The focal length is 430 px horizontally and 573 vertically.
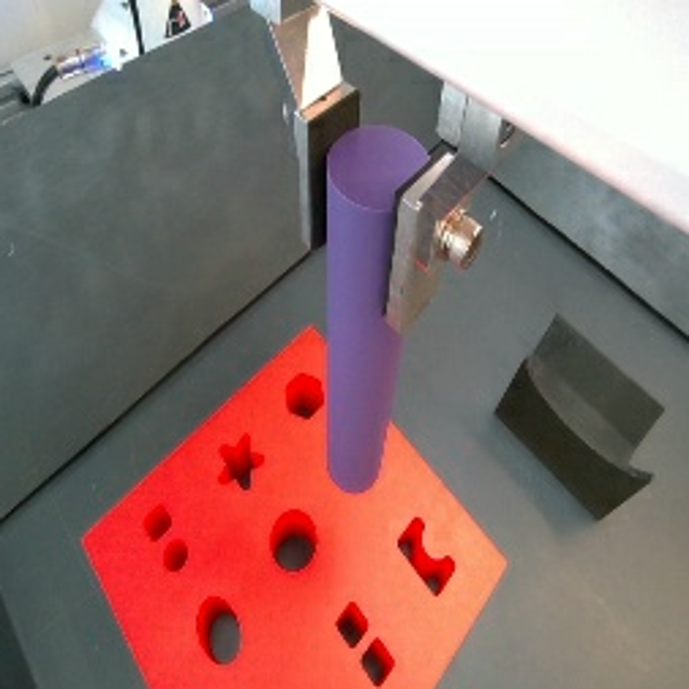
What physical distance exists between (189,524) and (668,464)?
1.500 feet

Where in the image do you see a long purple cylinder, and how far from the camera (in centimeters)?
[358, 325], 16.0 centimeters

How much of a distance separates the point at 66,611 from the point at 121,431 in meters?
0.120

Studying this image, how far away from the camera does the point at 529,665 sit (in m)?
0.339

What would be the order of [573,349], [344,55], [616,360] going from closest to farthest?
[573,349], [616,360], [344,55]

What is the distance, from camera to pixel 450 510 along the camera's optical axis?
0.340 m

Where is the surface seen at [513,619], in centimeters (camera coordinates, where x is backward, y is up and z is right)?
(-35.4, -17.2, 14.1)

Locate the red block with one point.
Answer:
(273, 641)

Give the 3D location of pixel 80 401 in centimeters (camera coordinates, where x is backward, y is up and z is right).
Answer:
(-38.3, -3.9, -24.2)

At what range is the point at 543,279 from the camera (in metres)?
0.534

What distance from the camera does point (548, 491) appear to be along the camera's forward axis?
40.7cm

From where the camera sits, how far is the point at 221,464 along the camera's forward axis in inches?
13.52

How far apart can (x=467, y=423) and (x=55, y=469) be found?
38.9cm

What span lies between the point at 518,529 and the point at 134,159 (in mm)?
439

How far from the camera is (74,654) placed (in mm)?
319

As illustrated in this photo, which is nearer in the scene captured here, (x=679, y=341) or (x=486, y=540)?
(x=486, y=540)

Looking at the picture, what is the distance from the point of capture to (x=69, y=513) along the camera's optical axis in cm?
36.5

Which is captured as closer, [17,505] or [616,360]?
[17,505]

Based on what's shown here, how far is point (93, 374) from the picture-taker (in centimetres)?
38.9
